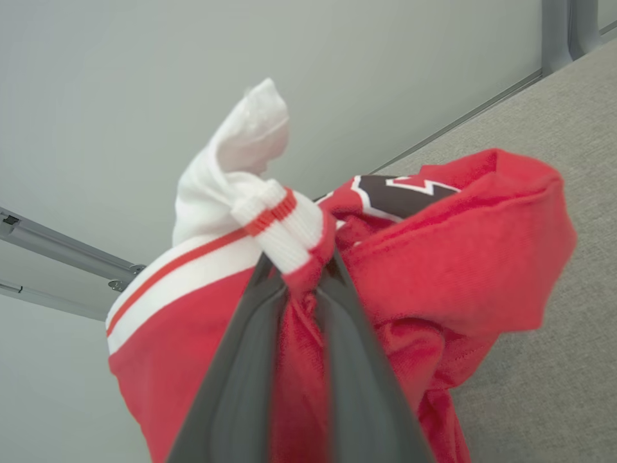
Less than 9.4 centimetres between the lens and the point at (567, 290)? no
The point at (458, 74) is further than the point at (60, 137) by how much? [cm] about 7.5 centimetres
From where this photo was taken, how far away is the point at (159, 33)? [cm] about 33.5 centimetres
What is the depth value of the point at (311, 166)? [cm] about 52.9 centimetres
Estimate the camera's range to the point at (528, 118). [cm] about 26.7 centimetres
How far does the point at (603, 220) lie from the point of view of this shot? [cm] about 20.4 centimetres
